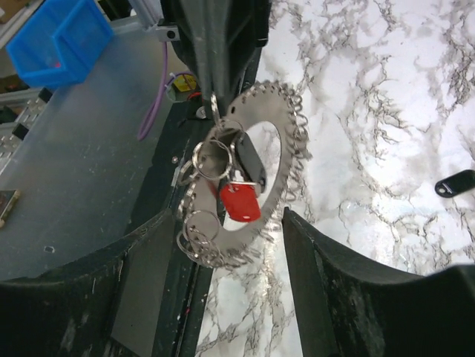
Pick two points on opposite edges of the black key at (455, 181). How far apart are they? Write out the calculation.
Actual span ≈ 2.1 cm
Endpoints: (452, 175), (460, 193)
Span in the image = √((460 - 452)² + (193 - 175)²) = 20 px
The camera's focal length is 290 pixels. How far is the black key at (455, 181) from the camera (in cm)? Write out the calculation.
Depth = focal length × actual span / span in the image = 290 × 2.1 / 20 = 30.4 cm
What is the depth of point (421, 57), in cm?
43.2
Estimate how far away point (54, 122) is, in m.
0.657
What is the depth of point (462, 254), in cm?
28.8
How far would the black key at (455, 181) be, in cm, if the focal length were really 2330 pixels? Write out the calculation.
Depth = focal length × actual span / span in the image = 2330 × 2.1 / 20 = 244.7 cm
